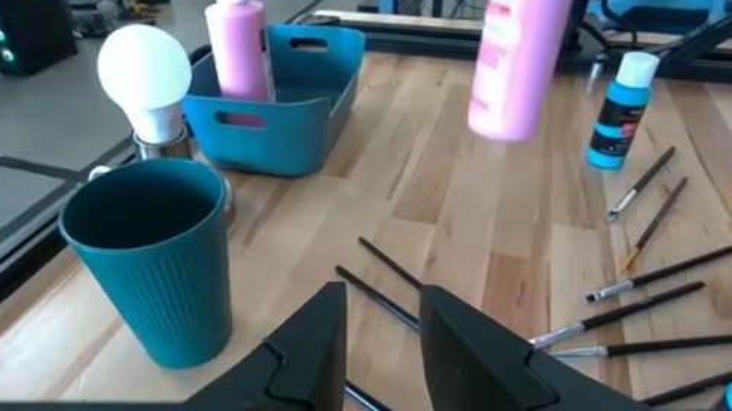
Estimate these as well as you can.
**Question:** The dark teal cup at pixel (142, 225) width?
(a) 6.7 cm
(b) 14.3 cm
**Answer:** a

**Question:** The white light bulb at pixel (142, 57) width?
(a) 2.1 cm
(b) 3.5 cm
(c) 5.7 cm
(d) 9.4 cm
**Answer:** c

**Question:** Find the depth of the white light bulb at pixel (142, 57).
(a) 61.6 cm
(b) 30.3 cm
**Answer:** b

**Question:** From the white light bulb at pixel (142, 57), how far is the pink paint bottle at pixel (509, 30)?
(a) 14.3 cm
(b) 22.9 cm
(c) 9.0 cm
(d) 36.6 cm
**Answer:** b

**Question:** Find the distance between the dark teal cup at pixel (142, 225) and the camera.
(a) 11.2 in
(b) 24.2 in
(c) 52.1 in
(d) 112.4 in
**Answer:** a

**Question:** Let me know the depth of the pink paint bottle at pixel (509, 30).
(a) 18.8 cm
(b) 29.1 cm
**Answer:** b

